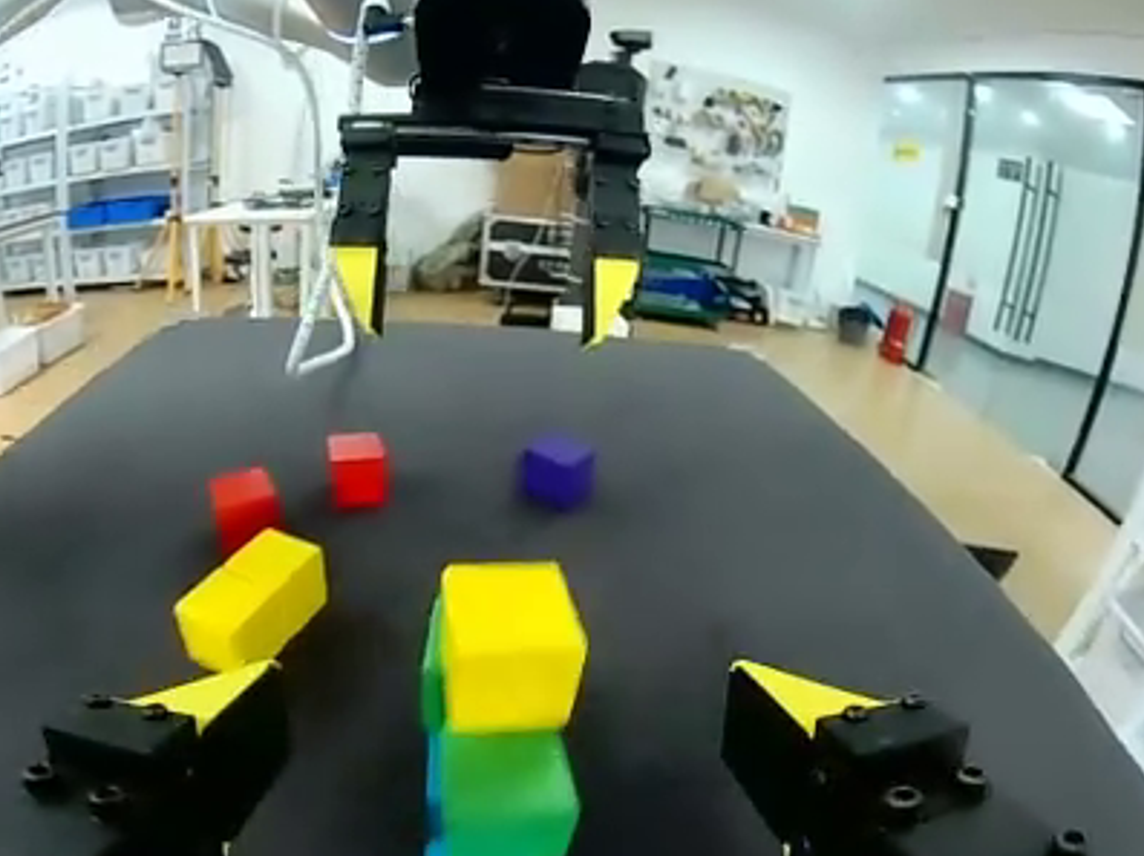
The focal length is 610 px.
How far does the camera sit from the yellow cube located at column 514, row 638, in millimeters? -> 128 millimeters.
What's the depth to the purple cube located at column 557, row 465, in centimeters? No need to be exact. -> 34 centimeters.
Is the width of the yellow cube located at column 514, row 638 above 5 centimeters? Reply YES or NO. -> NO.
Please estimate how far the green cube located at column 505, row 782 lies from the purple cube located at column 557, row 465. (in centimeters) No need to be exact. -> 22 centimeters.
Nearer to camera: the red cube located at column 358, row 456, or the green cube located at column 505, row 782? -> The green cube.
